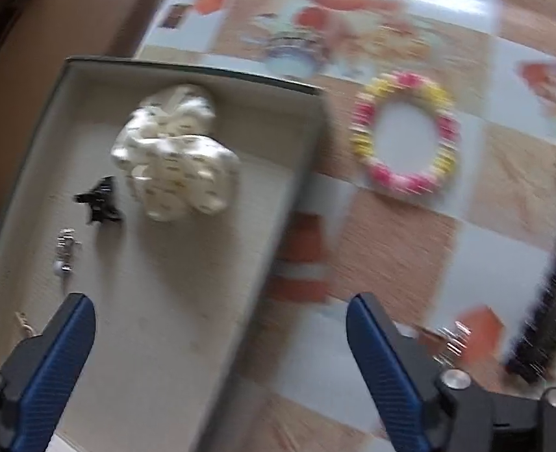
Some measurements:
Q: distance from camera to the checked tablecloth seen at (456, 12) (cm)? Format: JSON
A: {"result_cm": 22.6}
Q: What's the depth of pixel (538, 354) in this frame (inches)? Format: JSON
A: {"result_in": 6.9}
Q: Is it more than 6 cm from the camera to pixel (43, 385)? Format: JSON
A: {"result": true}
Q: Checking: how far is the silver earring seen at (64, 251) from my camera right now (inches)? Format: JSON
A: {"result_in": 10.2}
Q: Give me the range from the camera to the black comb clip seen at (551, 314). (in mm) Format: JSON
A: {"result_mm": 177}
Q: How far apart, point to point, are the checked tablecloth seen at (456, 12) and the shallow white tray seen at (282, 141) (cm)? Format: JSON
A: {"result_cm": 15.5}
